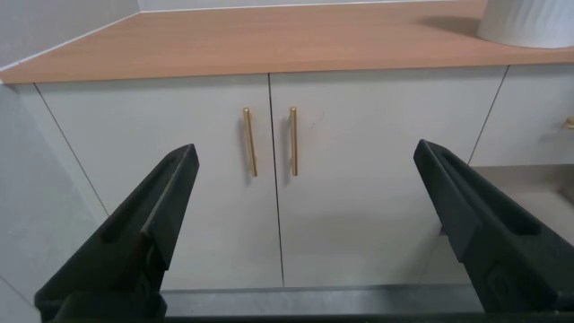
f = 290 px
I want to know how far point (236,222) is from the camera.

68.9 cm

Which lies at the greater depth: point (256,18) or point (323,146)?

point (256,18)

What's the z-distance of point (103,272) from the camera?

6.8 cm

Need to know the nearer one: point (502,243) or the cabinet doors at (268,179).

point (502,243)

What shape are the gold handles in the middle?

They are thin, straight vertical bars.

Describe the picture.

Two black gripper fingers face a white cabinet with gold handles and a wood-coloured countertop, with part of a white object on top at the right.

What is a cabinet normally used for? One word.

Storage

